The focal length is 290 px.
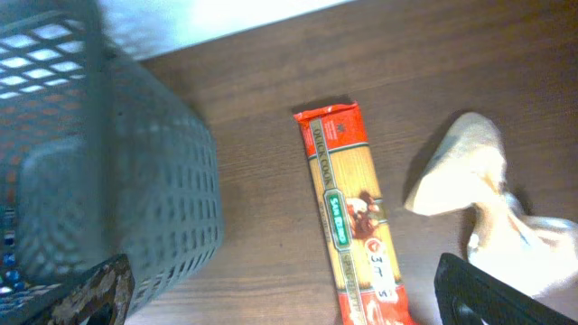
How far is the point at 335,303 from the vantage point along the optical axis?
39.8cm

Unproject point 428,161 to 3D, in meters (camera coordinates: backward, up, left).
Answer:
(-0.399, 0.001, -0.194)

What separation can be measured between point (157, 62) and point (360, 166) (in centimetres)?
39.6

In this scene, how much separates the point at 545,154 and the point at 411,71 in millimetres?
199

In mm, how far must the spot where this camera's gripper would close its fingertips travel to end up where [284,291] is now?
353

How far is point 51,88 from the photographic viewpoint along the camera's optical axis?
1.192 ft

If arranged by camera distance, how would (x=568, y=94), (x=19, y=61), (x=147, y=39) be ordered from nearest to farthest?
1. (x=19, y=61)
2. (x=568, y=94)
3. (x=147, y=39)

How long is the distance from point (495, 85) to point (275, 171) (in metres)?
0.326

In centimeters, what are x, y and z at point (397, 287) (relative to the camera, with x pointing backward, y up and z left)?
(-35.6, -15.4, -13.6)

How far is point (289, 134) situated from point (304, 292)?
22.7 cm

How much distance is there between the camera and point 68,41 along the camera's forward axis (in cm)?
29.5

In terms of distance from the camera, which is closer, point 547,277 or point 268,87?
point 547,277

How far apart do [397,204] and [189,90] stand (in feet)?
1.234

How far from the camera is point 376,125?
42.1 cm

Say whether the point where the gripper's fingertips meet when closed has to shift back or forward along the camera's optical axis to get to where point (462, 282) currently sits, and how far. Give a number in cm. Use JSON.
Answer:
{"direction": "back", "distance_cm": 1.8}

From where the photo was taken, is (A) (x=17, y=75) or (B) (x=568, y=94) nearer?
(A) (x=17, y=75)

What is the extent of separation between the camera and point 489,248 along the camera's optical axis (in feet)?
1.122

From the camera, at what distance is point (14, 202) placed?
48.2cm

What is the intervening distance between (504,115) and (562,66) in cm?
9.4

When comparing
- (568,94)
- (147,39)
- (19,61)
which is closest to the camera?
(19,61)

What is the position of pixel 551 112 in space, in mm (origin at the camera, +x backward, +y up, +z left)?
(-375, 64, -343)

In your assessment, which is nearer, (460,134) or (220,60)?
(460,134)

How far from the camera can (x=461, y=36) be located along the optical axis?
0.413 m

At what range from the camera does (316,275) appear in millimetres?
408

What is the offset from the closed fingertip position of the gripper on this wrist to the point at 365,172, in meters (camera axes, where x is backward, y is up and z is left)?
(-0.292, 0.020, -0.104)

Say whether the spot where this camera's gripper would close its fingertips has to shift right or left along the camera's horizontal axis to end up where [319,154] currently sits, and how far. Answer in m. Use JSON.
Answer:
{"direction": "right", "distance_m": 0.045}

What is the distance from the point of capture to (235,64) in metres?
0.484
